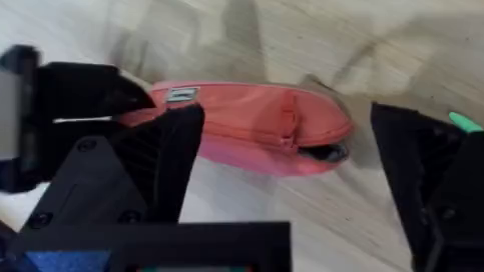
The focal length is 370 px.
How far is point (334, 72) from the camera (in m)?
0.371
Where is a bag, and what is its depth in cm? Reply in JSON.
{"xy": [277, 127], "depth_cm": 30.5}
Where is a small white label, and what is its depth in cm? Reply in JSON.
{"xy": [178, 95], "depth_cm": 36.5}
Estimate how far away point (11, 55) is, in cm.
25.8
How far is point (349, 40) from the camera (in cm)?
36.5
